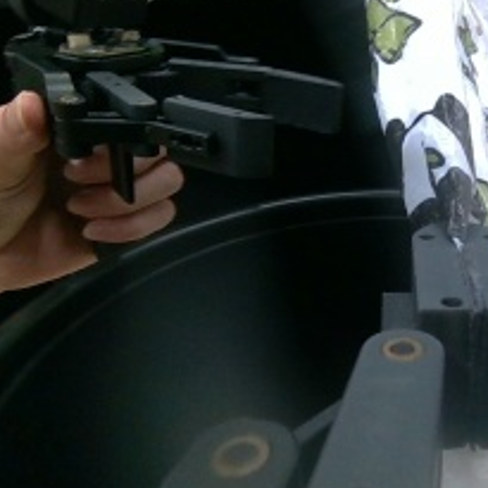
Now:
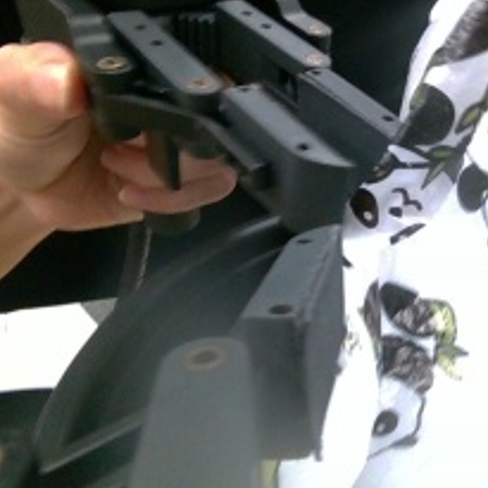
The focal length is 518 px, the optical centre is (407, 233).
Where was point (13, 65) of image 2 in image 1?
moved
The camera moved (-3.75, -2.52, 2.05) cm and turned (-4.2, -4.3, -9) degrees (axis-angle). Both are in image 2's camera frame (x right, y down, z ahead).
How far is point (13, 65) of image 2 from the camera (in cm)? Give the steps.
Match in image 1: it moved, so can't triangulate
Estimated depth: about 18.0 cm
